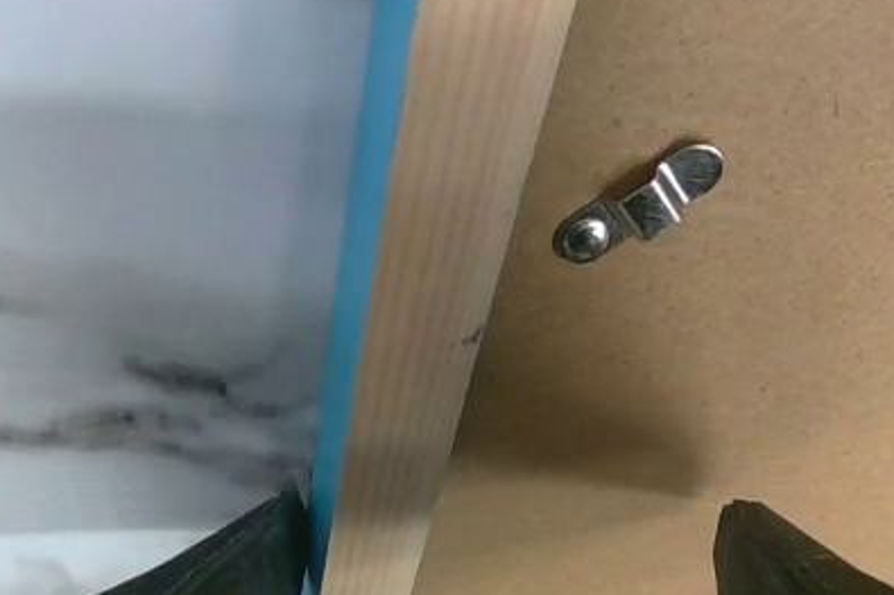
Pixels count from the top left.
Q: How far should you strafe to line up with the blue strip at <399, 16>? Use a full sentence.
A: For the fingers to line up with the blue strip at <399, 16>, the hand should shift 0.4 in to the left.
Q: How far am I from the metal clip, measured at the fingertips? Use a full sentence.
A: The metal clip is located 2.5 in from the end effector's fingertips.
Q: Robot, how far forward along the gripper's pointing direction is the blue strip at <399, 16> from your fingertips? Use a full sentence.
A: Along where the gripper points, the separation between its tips and the blue strip at <399, 16> is 0.2 in.
